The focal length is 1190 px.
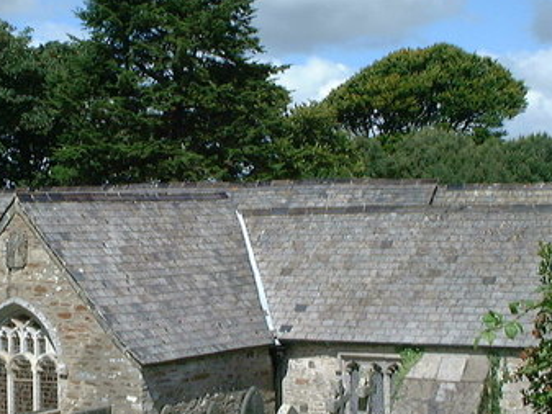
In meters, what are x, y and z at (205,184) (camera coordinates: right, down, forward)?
(-1.86, -0.61, 31.38)

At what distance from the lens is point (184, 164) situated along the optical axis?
42.3 m

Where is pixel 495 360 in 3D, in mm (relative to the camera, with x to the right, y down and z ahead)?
(3565, 2504, 19676)

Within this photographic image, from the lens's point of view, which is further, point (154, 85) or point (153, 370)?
point (154, 85)

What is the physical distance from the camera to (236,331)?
820 inches

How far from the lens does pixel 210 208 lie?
2438 centimetres

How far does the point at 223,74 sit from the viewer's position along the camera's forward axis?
43.8 m

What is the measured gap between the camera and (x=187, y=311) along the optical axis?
66.6 ft

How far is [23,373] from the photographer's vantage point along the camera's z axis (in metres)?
19.5

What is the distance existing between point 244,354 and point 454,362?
3651 mm

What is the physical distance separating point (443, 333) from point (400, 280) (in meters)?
1.73

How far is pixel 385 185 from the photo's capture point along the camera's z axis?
28.5m

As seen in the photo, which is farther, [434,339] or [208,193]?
[208,193]

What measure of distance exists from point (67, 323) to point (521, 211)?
8890 millimetres

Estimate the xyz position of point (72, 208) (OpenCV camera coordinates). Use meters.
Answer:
(-3.51, 0.03, 20.42)

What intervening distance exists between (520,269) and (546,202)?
5843 mm

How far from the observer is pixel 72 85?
43.8 meters

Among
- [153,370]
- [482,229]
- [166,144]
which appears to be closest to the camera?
[153,370]

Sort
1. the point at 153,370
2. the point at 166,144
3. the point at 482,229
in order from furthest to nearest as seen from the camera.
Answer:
1. the point at 166,144
2. the point at 482,229
3. the point at 153,370

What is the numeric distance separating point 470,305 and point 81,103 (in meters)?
26.2

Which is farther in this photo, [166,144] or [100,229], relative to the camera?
[166,144]

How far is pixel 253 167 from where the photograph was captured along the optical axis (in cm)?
4397

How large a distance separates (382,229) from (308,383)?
3.56m
